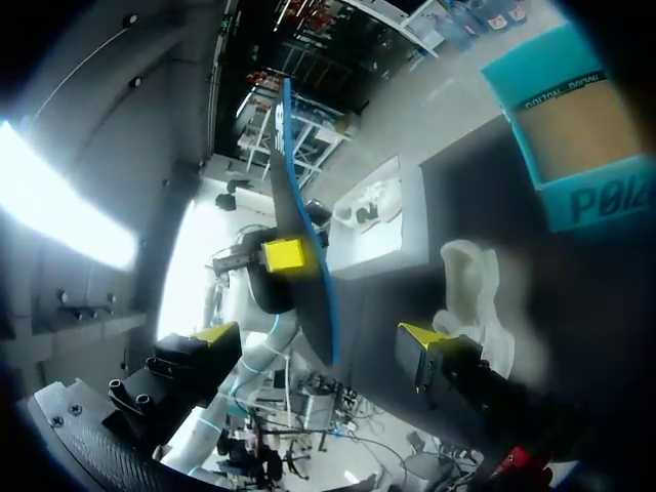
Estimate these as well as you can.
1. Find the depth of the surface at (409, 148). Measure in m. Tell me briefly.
It's about 1.81 meters away.
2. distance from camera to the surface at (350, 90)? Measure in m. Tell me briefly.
It's about 3.99 meters away.
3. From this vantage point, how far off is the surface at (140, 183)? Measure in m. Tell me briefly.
I'd say 2.76 meters.
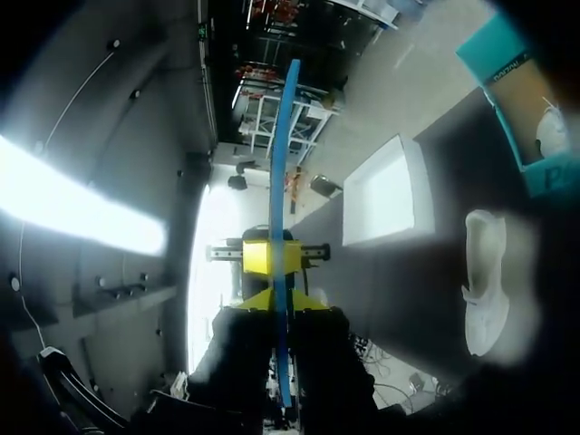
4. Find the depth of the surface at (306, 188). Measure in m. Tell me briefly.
It's about 4.45 meters away.
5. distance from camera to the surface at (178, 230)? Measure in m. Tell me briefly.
It's about 4.38 meters away.
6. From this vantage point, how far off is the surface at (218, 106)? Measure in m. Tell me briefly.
I'd say 4.16 meters.
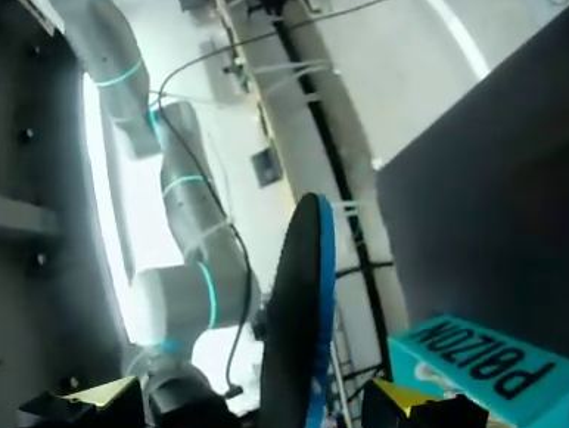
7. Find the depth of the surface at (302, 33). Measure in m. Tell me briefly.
It's about 3.09 meters away.
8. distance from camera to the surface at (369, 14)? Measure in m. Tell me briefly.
It's about 1.79 meters away.
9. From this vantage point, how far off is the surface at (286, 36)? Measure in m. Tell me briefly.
I'd say 3.61 meters.
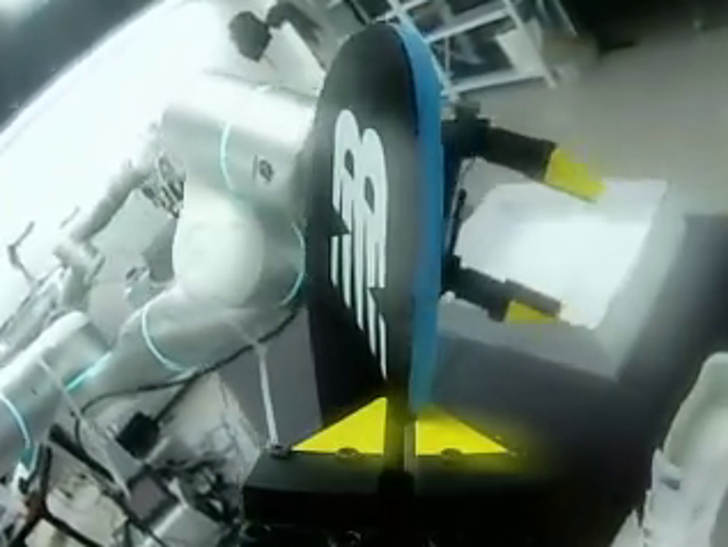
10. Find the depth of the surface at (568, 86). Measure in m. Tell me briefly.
It's about 3.13 meters away.
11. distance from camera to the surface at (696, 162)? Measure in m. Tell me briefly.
It's about 1.77 meters away.
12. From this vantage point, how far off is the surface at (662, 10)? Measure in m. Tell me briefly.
I'd say 3.04 meters.
